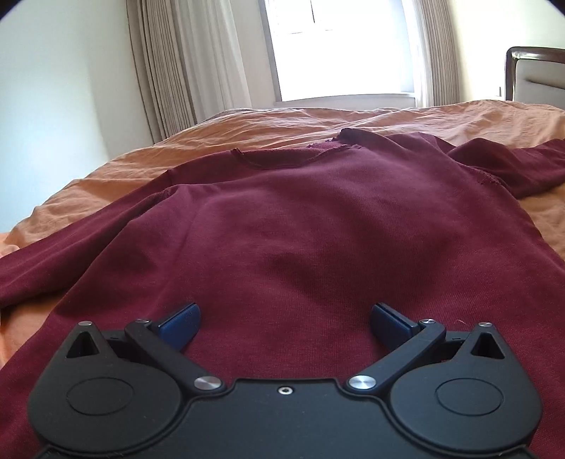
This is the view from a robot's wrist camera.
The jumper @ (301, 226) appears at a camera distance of 19 centimetres.
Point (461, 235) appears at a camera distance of 16 centimetres.
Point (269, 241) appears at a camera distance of 19 centimetres.
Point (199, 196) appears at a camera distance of 26 centimetres.
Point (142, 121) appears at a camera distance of 225 centimetres.
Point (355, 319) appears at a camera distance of 13 centimetres.
